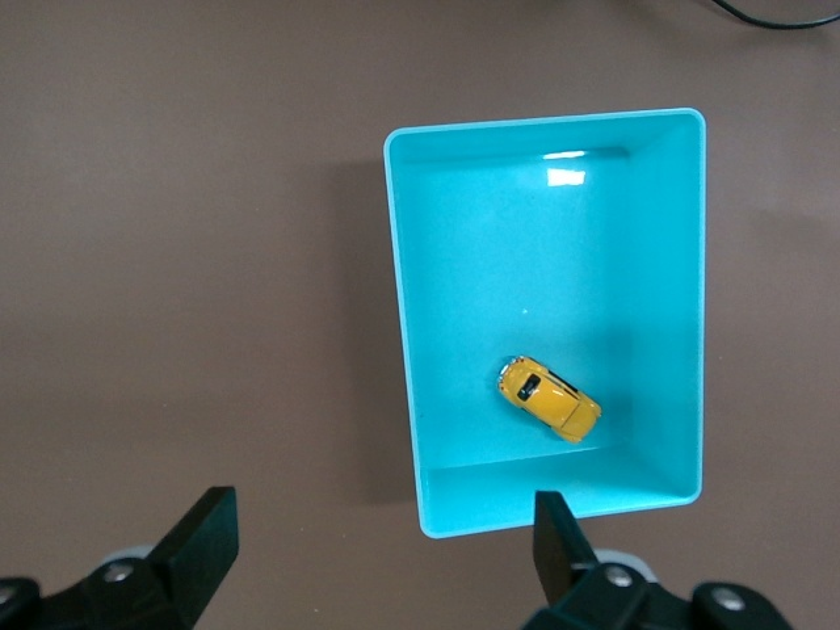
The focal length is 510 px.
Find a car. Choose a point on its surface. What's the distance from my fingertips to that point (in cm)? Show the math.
Where the fingertips would meet: pixel (389, 502), depth ~ 16.4 cm
Car: pixel (550, 399), depth ~ 47.6 cm
Forward = object depth - fingertip depth = 47.6 - 16.4 = 31.2 cm
Right of the fingertips ~ 13.0 cm
Down from the fingertips ~ 1.8 cm
Total distance = sqrt(forward**2 + right**2 + down**2) = sqrt(31.2**2 + 13.0**2 + 1.8**2) = 33.8 cm
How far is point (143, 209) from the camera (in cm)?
44.5
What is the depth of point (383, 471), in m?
0.504
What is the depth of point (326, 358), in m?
0.481
